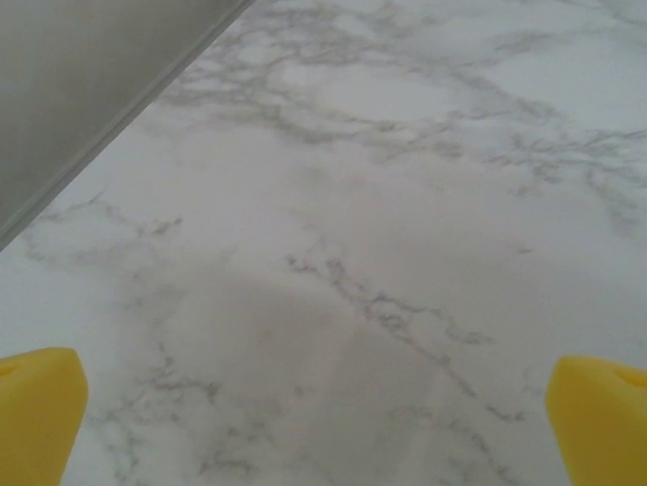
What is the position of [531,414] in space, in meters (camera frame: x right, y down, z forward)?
(0.079, 0.066, 0.177)

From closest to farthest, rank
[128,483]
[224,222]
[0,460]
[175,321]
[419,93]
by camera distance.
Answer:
1. [0,460]
2. [128,483]
3. [175,321]
4. [224,222]
5. [419,93]

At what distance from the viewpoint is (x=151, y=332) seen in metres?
0.20

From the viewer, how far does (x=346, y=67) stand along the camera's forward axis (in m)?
0.31

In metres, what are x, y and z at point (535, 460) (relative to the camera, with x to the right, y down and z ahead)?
(0.077, 0.079, 0.168)

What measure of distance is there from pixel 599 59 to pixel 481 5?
0.10 m

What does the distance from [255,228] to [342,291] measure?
2.24 inches

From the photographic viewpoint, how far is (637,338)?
0.19 meters

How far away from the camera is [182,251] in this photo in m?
0.23

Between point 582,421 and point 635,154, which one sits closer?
point 582,421

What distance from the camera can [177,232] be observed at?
23.6 centimetres

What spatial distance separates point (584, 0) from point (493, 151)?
0.590ft

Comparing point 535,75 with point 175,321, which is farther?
point 535,75

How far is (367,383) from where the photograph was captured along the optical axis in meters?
0.19

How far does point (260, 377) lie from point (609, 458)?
13.6 centimetres

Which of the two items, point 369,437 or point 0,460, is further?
point 369,437

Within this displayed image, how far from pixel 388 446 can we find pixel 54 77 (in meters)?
0.30

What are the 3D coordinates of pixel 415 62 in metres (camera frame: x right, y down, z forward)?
(0.062, -0.120, 0.305)

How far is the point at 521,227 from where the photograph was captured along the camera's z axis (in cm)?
22.6

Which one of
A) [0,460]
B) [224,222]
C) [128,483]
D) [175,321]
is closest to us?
[0,460]

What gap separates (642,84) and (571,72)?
41 millimetres

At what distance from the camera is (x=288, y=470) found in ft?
0.56

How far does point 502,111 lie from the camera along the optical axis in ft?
0.90
